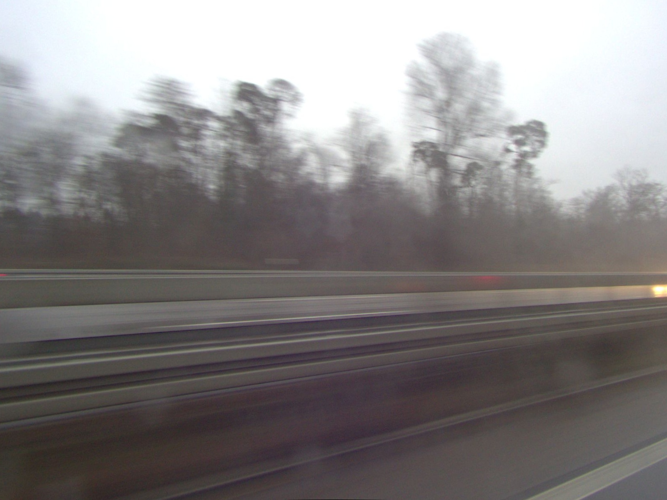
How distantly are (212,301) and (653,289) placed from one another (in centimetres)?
868

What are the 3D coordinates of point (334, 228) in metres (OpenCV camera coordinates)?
(0.05, -1.88, 37.12)

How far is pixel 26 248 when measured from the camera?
8.54 feet

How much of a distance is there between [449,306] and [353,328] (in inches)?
76.3

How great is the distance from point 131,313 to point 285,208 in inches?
1666

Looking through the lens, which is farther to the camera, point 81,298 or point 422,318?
point 422,318

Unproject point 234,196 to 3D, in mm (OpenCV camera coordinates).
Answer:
(-12034, -6314, 50024)

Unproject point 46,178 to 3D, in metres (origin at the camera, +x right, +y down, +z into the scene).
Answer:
(-22.99, -5.49, 33.20)

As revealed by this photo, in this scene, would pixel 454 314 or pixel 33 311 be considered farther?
pixel 454 314

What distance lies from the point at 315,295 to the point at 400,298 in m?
1.05

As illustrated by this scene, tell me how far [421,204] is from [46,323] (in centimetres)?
4016

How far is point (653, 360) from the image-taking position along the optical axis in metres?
5.42

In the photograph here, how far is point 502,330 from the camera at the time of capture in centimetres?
472

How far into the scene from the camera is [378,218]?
3503cm

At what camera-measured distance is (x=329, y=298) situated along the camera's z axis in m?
3.87

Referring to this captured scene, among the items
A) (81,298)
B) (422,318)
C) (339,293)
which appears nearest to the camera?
(81,298)

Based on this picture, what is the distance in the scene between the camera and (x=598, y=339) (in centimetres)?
671

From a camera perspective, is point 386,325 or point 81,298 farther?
point 386,325

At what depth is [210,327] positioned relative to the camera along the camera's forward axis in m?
3.85

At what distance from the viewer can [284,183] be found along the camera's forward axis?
132ft

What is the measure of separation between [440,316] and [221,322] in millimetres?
2667

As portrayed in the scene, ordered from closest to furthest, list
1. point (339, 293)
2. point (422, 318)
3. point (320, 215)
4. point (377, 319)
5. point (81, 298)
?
point (81, 298) → point (339, 293) → point (377, 319) → point (422, 318) → point (320, 215)

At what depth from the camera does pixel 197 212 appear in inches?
1751
